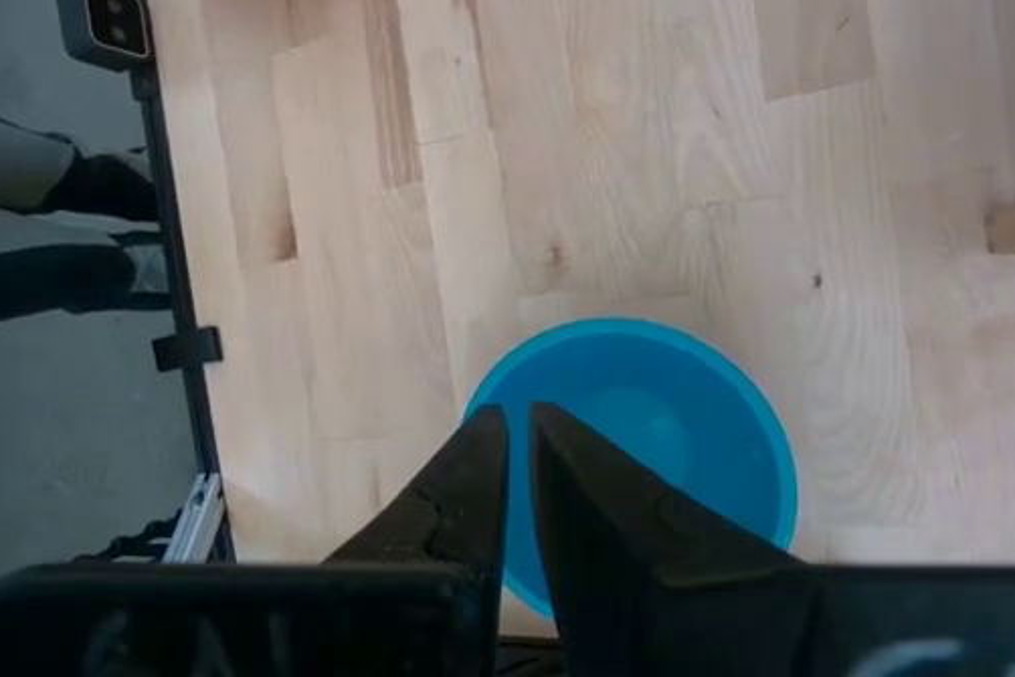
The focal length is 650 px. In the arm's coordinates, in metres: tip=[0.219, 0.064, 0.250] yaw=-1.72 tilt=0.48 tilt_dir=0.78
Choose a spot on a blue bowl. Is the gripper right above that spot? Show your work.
Blue bowl: pixel (629, 372)
Spot straight below the gripper: (640, 326)
Gap right in the picture ≈ -0.009 m
Gap up in the picture ≈ -0.028 m
Picture right, in the arm's axes = (cos(yaw), sin(yaw)) = (cos(-1.72), sin(-1.72)) = (-0.149, -0.989)
Picture up, in the arm's axes = (-sin(yaw), cos(yaw)) = (0.989, -0.149)
Move = gap right * picture right + gap up * picture up = -0.009 * (-0.149, -0.989) + (-0.028) * (0.989, -0.149) = (-0.026, 0.013) m
Goal = tip + move = (0.219, 0.064) + (-0.026, 0.013) = (0.193, 0.077) m
Length of the move = sqrt((-0.026)^2 + 0.013^2) = 0.029 m
Lined up (within 0.02 m)? 0.029 >= 0.02, so no
